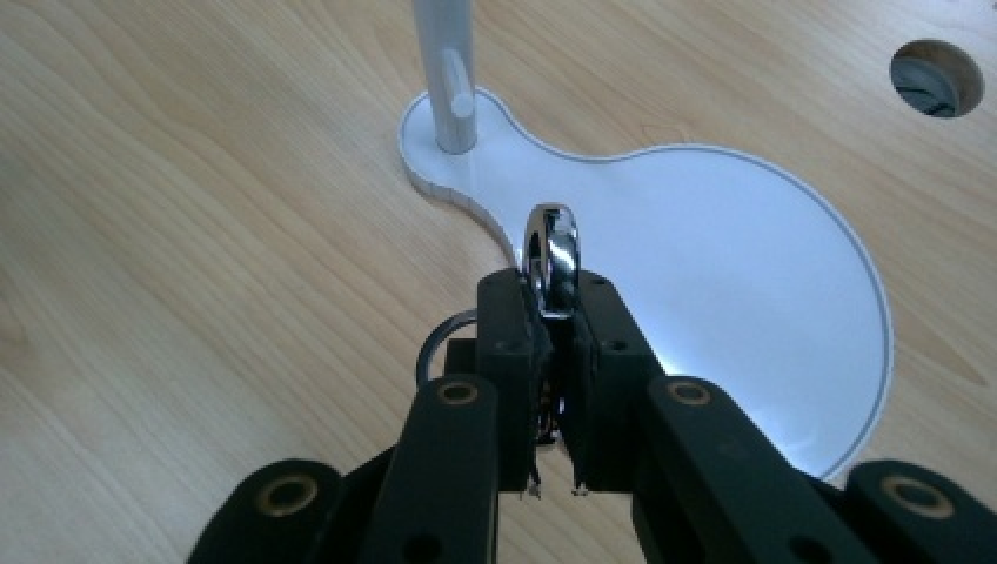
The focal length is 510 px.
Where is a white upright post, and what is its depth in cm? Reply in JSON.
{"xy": [443, 71], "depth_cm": 18.9}
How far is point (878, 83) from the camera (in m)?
0.276
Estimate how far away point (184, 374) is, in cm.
23.6
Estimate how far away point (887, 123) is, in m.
0.271
